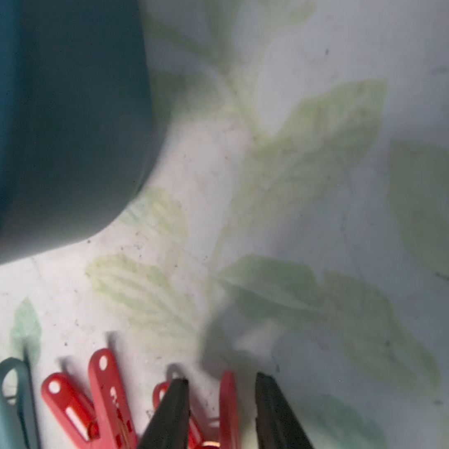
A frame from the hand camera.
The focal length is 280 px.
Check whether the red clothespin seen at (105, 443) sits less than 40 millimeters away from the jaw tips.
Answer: no
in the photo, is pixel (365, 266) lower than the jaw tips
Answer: no
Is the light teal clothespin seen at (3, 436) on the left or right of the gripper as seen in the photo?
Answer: left
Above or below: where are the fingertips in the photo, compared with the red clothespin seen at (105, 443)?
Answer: above
